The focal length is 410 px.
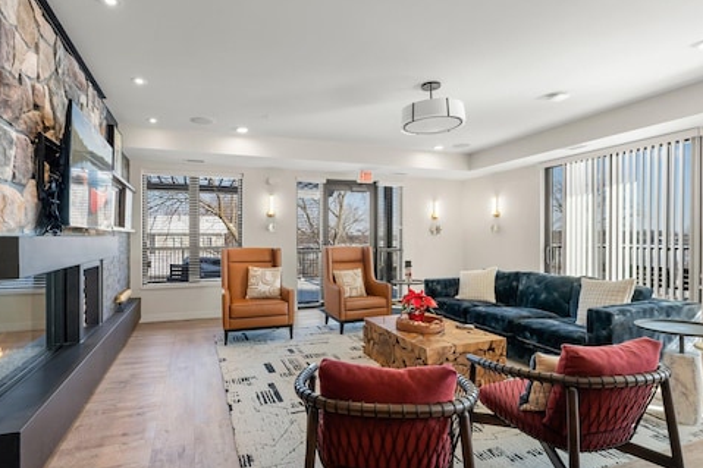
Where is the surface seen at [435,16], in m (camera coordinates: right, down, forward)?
(0.53, -1.40, 2.71)

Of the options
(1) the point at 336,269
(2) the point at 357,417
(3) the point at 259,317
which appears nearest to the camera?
(2) the point at 357,417

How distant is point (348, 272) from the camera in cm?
533

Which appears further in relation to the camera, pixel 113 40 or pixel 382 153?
pixel 382 153

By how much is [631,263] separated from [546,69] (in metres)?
2.88

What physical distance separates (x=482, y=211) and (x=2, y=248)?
6.83 meters

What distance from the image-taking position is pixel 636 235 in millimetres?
5011

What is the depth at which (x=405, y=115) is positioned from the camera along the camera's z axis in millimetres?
3772

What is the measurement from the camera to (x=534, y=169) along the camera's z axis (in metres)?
6.36

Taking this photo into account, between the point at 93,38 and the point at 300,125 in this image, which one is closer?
the point at 93,38

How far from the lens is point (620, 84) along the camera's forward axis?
395cm

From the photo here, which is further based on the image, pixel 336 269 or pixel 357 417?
pixel 336 269

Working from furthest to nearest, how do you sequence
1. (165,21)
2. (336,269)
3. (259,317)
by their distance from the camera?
(336,269)
(259,317)
(165,21)

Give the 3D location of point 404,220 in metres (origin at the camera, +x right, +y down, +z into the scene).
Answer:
(0.93, -0.23, 7.37)

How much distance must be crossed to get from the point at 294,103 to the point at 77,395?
320cm

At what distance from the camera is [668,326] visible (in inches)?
112

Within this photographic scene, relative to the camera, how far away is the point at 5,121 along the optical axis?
1863mm

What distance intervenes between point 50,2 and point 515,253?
6.35 meters

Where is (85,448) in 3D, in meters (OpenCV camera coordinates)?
(-1.51, 1.21, 2.18)

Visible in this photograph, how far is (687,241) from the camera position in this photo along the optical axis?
451 centimetres

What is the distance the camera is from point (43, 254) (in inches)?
77.8

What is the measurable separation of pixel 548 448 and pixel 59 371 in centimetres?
279

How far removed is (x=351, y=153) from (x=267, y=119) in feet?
5.43
